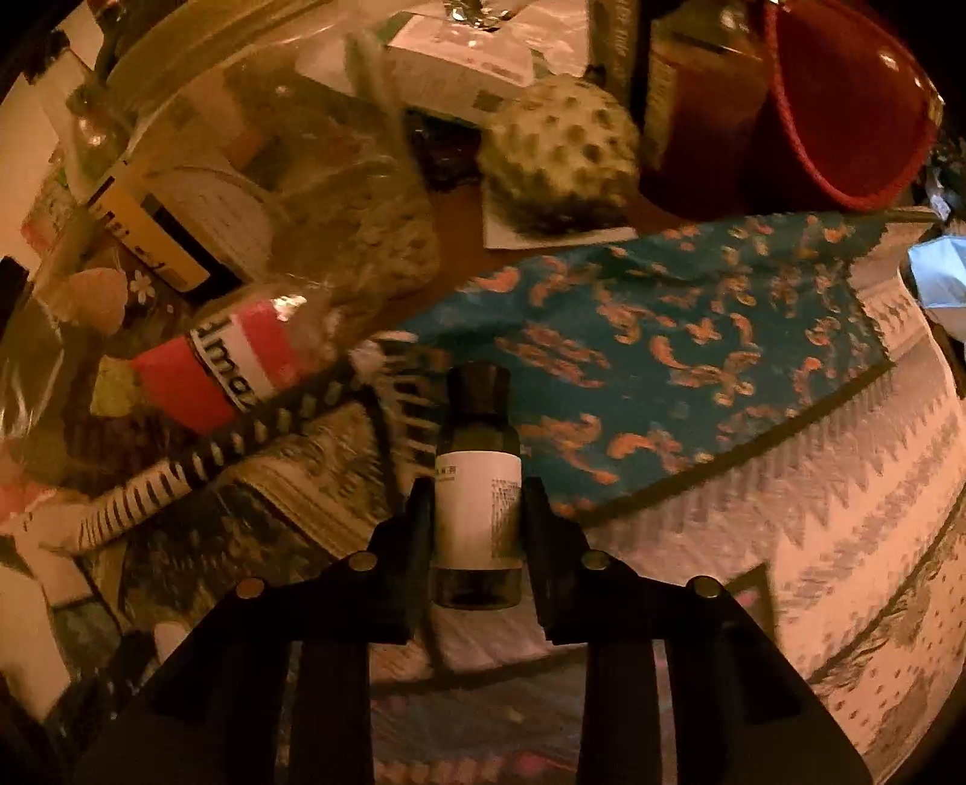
Determine the physical width of the white label at <477, 483>. Roughly is fine. Write numbers in words.
Twenty-four millimetres
What distance is the white label at <477, 483> from the camera at? Roughly is fine. Write numbers in words.
One hundred three millimetres
